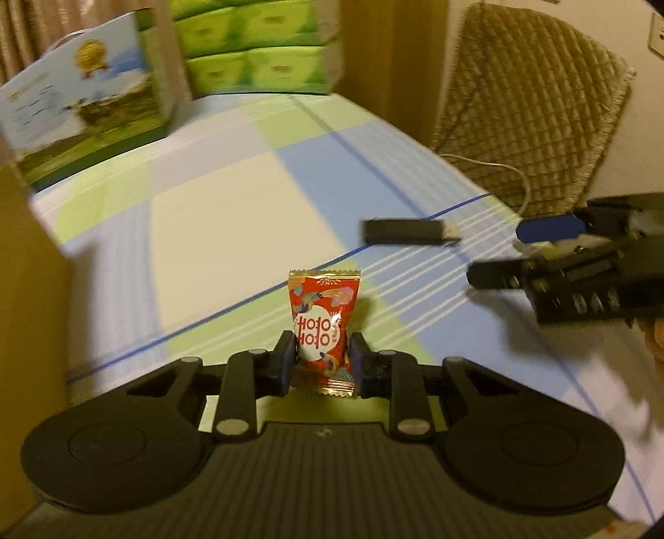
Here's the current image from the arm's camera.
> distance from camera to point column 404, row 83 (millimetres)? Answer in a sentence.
The distance between the lens and point column 404, row 83 is 684 millimetres.
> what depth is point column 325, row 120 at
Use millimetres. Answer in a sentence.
In this image, the depth of point column 325, row 120 is roughly 371 millimetres.
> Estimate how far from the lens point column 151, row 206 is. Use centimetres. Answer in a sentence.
Along the camera's viewing axis, point column 151, row 206 is 28.0 centimetres out.
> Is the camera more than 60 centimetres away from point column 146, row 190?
No
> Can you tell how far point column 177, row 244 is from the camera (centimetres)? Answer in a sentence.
From the lens, point column 177, row 244 is about 24.2 centimetres away.
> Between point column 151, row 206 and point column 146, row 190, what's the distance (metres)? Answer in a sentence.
In the real scene, point column 151, row 206 and point column 146, row 190 are separated by 0.038 metres, point to point.
